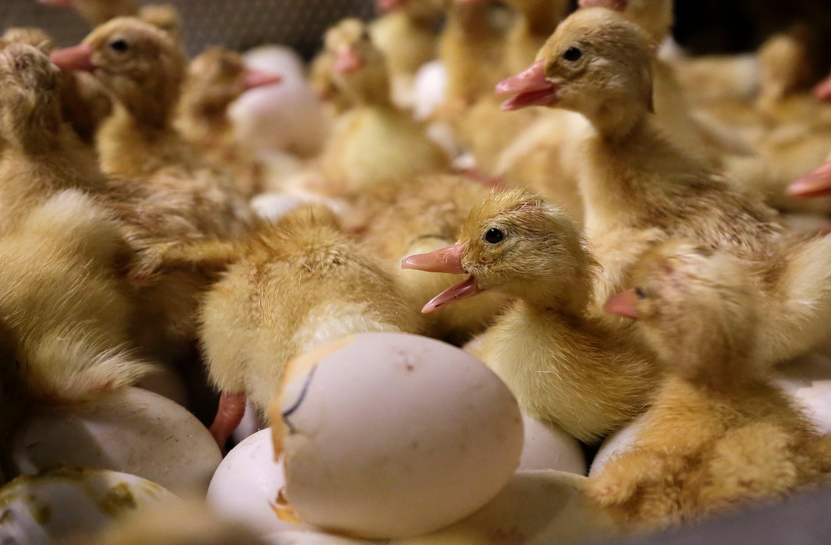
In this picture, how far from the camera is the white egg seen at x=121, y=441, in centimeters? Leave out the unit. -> 29.9
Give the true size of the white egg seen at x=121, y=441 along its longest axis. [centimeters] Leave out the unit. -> 5.6
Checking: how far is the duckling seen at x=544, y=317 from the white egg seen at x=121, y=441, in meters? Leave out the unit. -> 0.127
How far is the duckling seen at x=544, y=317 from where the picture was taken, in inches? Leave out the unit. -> 13.0
